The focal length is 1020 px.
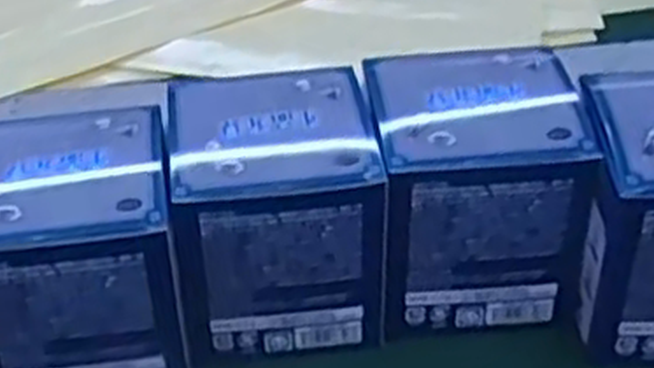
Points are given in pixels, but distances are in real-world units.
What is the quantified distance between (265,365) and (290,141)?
0.101m

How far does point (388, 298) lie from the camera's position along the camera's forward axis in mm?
420

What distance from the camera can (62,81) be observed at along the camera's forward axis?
0.587 meters

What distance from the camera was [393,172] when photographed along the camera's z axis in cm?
38.2

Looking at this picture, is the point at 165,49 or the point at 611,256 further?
the point at 165,49

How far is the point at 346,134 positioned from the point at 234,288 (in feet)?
0.247

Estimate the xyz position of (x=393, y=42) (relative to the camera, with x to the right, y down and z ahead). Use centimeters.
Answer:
(3.8, -8.1, 58.7)

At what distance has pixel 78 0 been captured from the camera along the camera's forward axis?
63.9 cm

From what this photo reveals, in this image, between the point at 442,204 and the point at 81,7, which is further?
the point at 81,7

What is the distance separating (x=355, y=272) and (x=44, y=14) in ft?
1.085

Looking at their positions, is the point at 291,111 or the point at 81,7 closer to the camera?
the point at 291,111

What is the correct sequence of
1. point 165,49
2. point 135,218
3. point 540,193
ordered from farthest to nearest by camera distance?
point 165,49, point 540,193, point 135,218

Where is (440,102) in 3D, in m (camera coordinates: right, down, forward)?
(0.045, -0.032, 0.410)

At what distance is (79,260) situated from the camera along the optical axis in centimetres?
35.8

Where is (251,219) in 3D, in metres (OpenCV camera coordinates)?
(-0.028, 0.013, 0.380)

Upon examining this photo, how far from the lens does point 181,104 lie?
0.410 meters

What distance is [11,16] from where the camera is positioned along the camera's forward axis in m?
0.639

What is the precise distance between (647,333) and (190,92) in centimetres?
20.8

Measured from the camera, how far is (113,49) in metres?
0.605

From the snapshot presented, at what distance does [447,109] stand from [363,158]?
1.74 inches

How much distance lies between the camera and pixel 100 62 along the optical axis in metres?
0.598

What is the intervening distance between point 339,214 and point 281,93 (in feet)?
0.207

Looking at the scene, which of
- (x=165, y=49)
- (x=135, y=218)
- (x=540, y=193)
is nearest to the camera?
(x=135, y=218)
